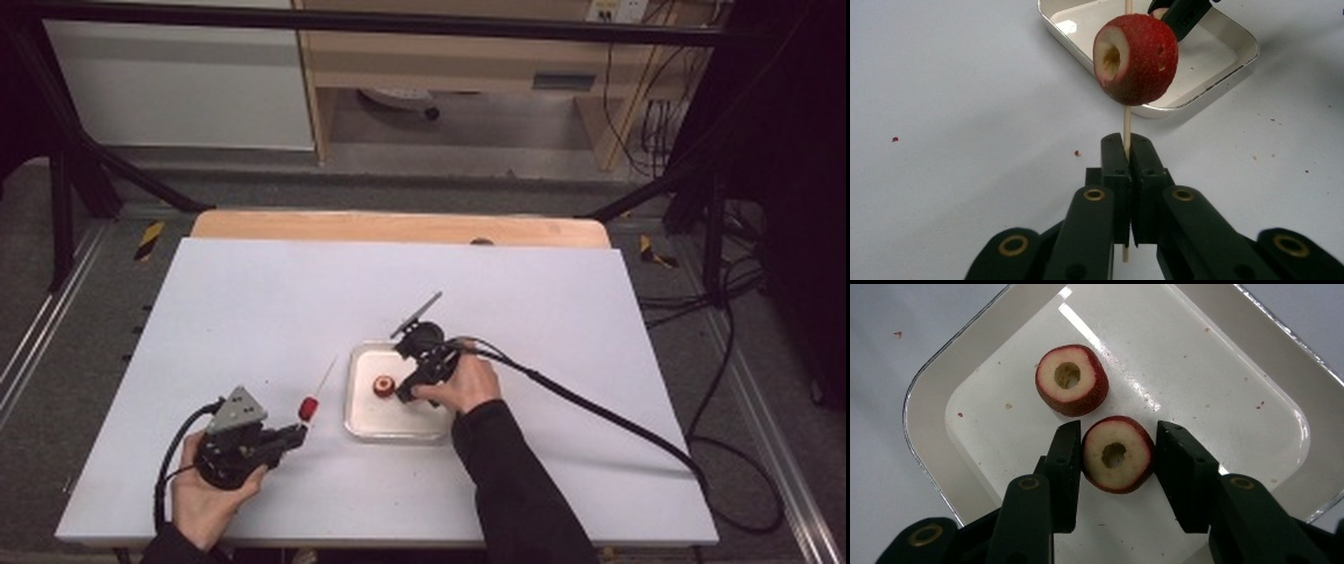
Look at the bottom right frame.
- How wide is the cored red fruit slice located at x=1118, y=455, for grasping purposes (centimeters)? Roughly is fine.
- Something like 2 centimeters.
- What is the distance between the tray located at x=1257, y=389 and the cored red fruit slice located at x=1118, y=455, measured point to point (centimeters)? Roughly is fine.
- Around 7 centimeters.
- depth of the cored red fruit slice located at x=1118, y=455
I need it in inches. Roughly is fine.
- I'd estimate 3 inches.
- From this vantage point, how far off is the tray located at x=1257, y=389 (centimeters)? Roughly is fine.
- Somewhere near 11 centimeters.
